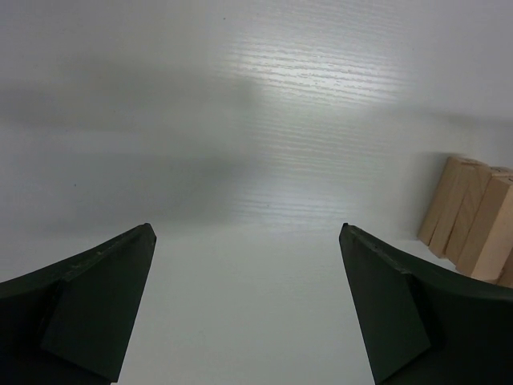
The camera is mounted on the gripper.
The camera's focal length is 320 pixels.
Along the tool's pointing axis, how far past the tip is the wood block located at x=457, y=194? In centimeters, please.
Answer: 6.6
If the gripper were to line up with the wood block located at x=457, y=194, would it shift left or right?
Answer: right
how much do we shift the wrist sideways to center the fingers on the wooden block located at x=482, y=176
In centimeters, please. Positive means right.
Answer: 16.1
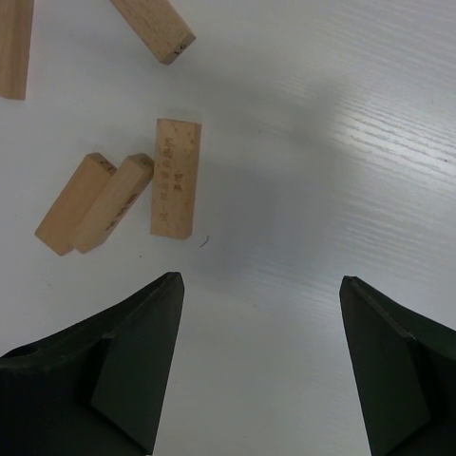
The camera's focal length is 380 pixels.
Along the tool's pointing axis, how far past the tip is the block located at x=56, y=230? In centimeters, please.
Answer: 8.9
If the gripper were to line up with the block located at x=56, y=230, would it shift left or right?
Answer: left
